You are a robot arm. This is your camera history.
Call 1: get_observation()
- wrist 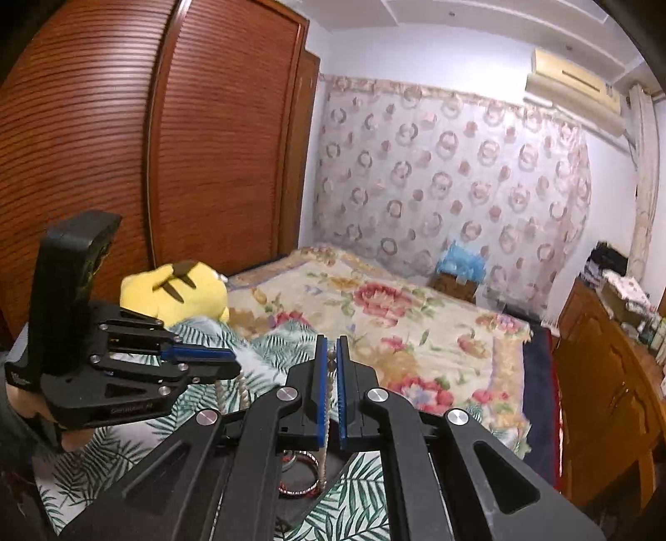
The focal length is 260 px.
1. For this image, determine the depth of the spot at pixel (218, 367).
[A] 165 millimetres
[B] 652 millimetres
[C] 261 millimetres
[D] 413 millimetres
[A]
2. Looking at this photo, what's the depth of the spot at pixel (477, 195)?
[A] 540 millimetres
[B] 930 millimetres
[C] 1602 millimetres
[C]
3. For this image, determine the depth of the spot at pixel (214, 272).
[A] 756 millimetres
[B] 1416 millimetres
[A]
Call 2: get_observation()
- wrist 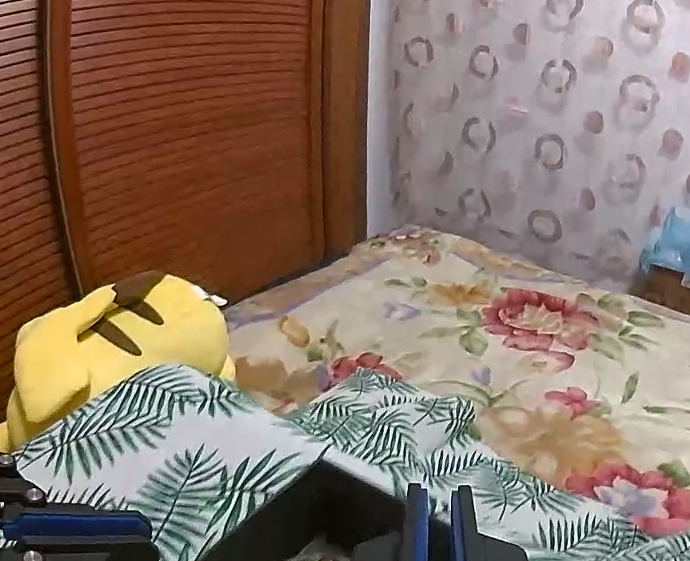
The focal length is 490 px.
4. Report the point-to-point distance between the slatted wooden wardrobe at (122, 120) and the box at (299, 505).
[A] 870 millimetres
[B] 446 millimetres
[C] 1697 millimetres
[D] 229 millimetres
[A]
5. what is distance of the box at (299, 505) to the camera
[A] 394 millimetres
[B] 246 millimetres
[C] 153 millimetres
[B]
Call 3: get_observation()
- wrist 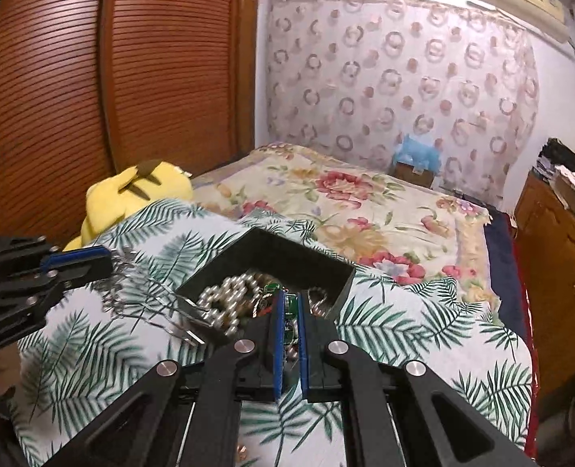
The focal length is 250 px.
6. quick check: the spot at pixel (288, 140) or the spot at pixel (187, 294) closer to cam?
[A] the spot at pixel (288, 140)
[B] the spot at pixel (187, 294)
[B]
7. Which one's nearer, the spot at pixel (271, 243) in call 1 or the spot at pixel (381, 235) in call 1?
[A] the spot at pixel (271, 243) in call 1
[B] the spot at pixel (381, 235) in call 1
[A]
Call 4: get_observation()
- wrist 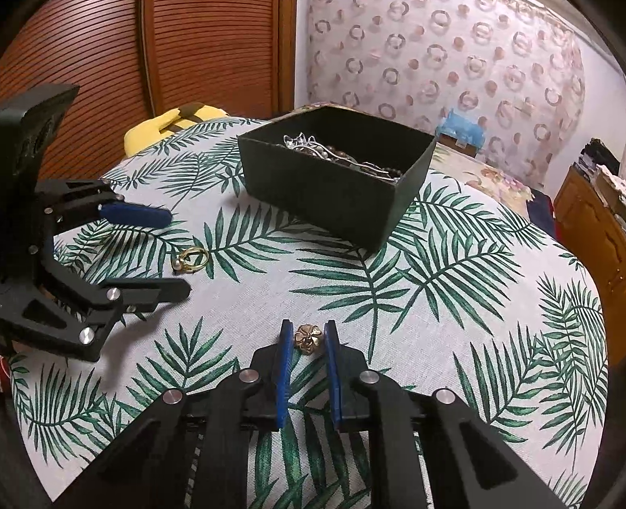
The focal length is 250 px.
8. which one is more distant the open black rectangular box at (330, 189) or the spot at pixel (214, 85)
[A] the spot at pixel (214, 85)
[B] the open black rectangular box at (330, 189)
[A]
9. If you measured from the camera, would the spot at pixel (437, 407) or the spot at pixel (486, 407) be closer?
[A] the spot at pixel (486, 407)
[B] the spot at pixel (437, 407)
[B]
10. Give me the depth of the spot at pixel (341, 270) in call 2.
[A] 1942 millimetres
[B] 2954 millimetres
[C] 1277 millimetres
[C]
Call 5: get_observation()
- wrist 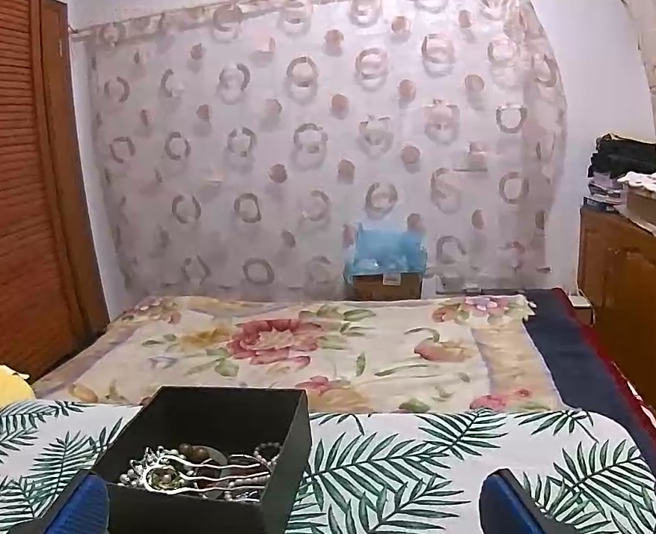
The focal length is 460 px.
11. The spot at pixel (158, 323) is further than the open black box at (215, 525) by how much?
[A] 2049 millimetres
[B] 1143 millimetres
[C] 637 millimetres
[B]
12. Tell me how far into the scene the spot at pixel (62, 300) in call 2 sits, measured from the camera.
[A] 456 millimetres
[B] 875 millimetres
[B]
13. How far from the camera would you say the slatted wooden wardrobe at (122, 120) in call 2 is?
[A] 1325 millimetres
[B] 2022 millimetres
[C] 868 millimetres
[C]
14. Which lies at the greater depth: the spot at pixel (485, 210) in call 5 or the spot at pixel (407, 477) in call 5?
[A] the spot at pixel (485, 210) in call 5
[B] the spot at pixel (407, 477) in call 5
[A]
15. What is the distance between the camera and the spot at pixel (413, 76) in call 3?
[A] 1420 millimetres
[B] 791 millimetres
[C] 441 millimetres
[A]
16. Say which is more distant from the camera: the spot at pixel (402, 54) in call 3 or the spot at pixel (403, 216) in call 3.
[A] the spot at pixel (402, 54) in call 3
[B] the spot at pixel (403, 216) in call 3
[A]
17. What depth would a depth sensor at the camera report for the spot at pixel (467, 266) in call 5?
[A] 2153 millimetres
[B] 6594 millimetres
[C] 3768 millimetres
[A]
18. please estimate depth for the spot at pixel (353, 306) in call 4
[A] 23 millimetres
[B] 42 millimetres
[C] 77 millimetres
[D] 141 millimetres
[D]
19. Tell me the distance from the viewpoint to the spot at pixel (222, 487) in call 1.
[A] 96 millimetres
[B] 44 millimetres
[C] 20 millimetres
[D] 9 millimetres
[B]
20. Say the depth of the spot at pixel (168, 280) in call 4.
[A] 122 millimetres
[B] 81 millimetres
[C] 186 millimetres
[A]
